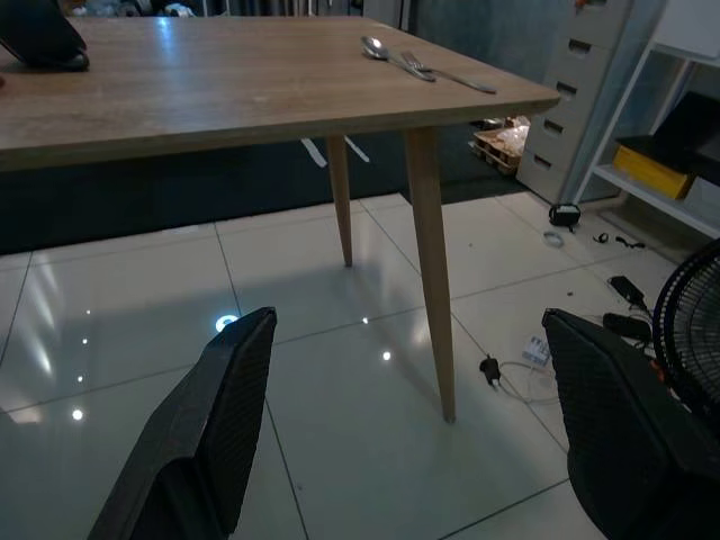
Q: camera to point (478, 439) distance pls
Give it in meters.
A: 0.994 meters
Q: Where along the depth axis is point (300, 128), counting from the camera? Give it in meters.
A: 0.465 meters
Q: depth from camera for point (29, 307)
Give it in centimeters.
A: 122.0 centimeters
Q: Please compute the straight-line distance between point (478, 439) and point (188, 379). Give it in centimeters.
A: 101.6 centimeters
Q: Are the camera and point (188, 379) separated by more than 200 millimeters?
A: Nope
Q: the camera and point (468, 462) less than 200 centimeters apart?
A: Yep
